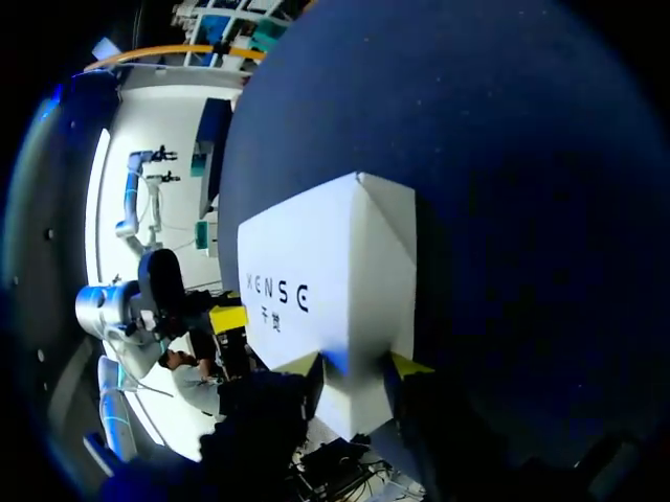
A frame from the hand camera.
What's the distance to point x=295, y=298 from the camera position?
around 0.125 m
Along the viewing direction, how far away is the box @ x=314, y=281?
around 0.109 m
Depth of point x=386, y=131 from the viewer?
around 0.120 m
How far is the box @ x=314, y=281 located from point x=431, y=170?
around 0.085 m
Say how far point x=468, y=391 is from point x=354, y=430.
around 0.068 m
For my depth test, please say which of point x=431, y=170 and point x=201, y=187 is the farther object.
point x=201, y=187
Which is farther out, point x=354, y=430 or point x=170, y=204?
point x=170, y=204
